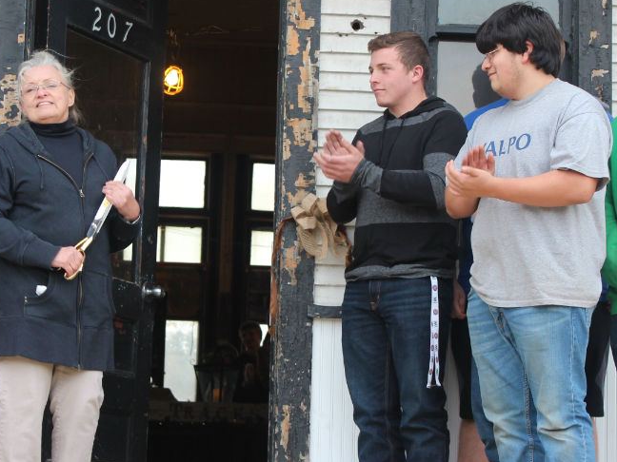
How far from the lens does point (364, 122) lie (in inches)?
203

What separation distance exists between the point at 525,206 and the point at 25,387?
5.84ft

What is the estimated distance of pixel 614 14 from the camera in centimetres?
530

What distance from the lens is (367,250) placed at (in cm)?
453

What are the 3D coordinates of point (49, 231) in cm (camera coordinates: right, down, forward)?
(-92, 0, 432)

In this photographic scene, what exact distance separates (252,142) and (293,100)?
26.8ft

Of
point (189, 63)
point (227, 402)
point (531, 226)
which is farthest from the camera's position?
point (189, 63)

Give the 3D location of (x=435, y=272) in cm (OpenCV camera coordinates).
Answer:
(45, 15, 441)

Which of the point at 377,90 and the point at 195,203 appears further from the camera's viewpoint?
the point at 195,203

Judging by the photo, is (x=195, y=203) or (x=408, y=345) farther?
(x=195, y=203)

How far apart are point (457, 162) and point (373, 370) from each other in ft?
2.76

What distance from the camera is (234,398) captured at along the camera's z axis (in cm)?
985

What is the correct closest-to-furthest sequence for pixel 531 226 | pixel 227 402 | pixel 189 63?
pixel 531 226
pixel 227 402
pixel 189 63

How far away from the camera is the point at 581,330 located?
155 inches

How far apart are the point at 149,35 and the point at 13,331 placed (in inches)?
85.2

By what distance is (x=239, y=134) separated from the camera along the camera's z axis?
13.3 m

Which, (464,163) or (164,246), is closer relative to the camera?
(464,163)

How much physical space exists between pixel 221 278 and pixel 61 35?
816 cm

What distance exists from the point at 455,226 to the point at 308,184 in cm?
83

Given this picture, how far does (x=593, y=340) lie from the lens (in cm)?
443

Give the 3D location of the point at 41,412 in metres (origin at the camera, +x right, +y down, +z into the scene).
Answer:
(-0.92, 0.63, 4.22)

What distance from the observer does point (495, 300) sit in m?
3.95

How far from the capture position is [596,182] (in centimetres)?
389
